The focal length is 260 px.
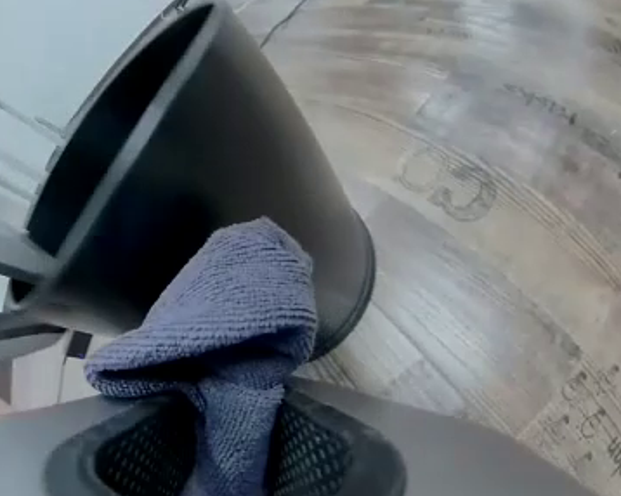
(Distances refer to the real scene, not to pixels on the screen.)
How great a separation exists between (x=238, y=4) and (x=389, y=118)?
1167mm

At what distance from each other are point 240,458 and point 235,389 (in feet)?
0.092

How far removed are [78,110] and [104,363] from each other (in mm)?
3852

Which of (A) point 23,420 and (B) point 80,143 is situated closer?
(A) point 23,420

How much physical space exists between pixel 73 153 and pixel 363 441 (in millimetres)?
262

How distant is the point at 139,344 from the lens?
0.062 metres

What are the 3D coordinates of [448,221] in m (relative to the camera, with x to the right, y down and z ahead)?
(0.145, -0.027, 0.276)

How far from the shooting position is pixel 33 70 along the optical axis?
4.984ft

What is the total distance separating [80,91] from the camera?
6.729ft

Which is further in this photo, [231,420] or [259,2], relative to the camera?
[259,2]

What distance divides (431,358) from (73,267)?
0.271 m

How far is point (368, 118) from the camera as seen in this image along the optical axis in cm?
36.7

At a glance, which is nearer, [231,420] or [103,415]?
[103,415]

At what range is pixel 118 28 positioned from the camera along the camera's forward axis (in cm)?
194.6

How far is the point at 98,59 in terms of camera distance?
1994mm

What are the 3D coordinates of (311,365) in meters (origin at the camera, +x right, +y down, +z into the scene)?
(0.005, 0.123, 0.269)

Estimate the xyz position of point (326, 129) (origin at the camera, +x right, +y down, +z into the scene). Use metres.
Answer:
(0.031, -0.180, 0.392)

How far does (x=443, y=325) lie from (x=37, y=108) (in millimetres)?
3999

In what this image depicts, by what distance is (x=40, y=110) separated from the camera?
1.813 m

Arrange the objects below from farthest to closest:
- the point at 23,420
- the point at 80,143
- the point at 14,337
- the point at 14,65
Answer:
the point at 14,65 → the point at 80,143 → the point at 14,337 → the point at 23,420

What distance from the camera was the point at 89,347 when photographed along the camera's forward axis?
385 millimetres

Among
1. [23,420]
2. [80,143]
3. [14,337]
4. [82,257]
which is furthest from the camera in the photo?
[80,143]

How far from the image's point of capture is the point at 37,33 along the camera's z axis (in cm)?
132.5
